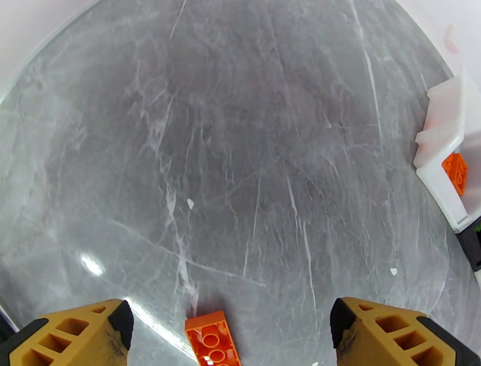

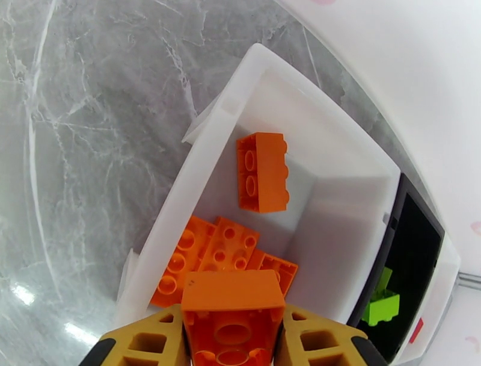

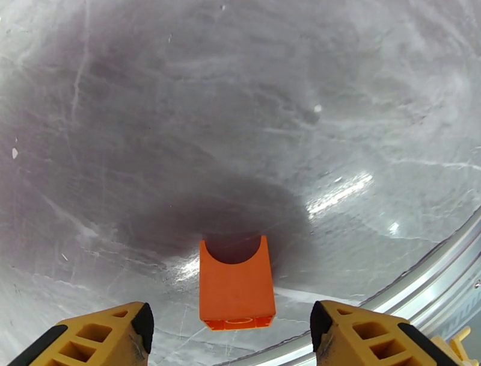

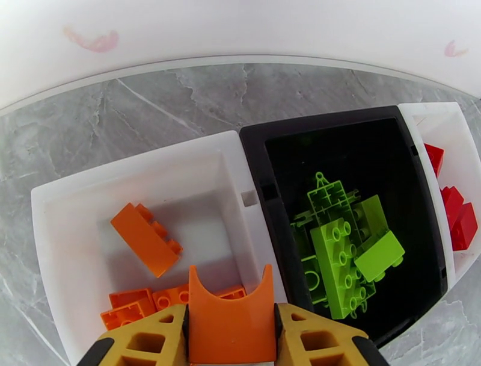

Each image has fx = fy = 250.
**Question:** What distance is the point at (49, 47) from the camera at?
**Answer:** About 161 millimeters

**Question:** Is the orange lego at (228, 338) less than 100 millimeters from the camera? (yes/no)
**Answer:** Yes

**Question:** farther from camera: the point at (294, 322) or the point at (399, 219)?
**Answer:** The point at (399, 219)

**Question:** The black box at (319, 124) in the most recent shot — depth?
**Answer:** About 126 millimeters

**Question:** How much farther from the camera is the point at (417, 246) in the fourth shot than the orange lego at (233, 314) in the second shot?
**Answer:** 76 millimeters

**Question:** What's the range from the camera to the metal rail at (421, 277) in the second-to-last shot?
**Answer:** About 129 millimeters

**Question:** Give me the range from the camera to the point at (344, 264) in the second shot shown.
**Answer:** About 138 millimeters

